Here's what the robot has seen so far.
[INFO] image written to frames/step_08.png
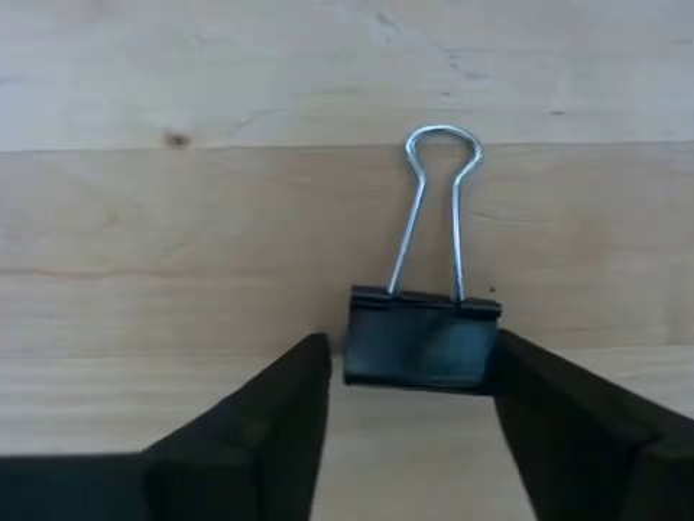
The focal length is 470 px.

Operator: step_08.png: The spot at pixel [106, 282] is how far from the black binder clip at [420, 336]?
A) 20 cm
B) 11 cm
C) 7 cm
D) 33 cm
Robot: C) 7 cm
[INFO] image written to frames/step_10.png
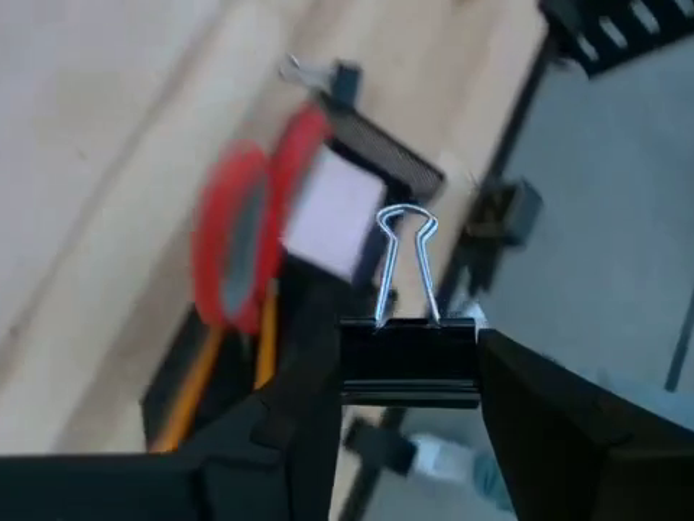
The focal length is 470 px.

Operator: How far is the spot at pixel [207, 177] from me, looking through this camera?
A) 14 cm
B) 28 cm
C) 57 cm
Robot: B) 28 cm
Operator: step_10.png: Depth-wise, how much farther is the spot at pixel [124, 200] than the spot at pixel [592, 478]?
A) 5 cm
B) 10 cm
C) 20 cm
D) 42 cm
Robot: C) 20 cm
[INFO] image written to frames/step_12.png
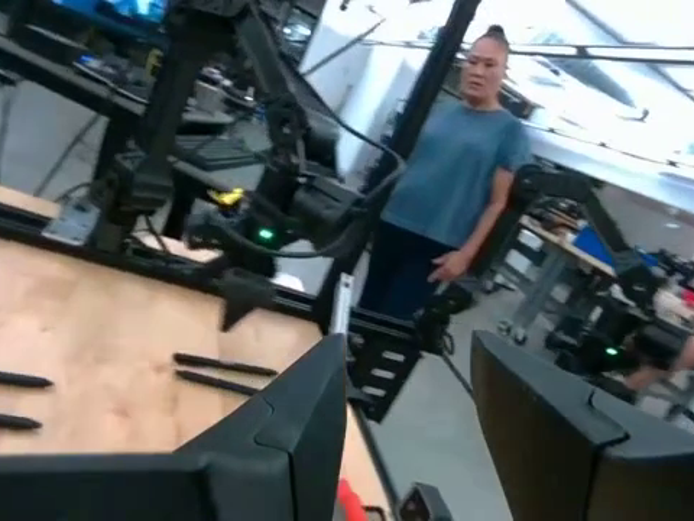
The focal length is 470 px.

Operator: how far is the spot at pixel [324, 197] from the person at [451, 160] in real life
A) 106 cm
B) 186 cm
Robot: A) 106 cm
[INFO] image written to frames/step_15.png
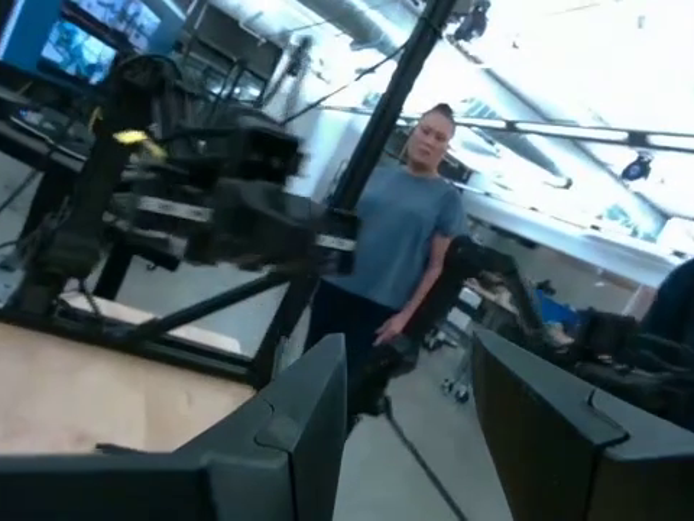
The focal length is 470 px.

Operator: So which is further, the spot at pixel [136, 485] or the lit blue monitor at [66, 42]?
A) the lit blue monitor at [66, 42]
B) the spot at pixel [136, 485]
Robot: A) the lit blue monitor at [66, 42]
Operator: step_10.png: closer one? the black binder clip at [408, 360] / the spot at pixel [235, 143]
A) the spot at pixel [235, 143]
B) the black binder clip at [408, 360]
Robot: B) the black binder clip at [408, 360]
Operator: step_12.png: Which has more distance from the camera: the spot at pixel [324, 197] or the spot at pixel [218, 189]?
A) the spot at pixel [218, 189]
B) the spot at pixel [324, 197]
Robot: A) the spot at pixel [218, 189]
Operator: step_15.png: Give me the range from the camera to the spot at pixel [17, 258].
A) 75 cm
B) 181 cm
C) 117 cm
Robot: A) 75 cm
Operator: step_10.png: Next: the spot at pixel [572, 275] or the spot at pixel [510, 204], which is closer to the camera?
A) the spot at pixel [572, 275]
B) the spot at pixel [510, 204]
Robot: B) the spot at pixel [510, 204]
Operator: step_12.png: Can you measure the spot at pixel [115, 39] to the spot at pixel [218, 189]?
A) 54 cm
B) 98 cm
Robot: A) 54 cm
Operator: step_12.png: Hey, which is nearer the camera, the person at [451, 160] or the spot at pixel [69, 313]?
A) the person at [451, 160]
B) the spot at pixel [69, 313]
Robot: B) the spot at pixel [69, 313]
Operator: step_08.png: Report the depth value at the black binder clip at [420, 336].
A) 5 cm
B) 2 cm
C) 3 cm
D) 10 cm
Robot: D) 10 cm
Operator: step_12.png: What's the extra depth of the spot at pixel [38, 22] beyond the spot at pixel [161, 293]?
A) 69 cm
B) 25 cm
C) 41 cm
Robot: C) 41 cm
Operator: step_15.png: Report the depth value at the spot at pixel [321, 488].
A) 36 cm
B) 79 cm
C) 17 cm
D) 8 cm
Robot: D) 8 cm
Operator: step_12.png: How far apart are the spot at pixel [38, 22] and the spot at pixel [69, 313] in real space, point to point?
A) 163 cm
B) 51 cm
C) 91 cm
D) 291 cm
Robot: C) 91 cm
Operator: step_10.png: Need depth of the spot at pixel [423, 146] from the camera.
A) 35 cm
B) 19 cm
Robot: A) 35 cm
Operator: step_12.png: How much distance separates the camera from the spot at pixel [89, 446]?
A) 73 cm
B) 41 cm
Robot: B) 41 cm
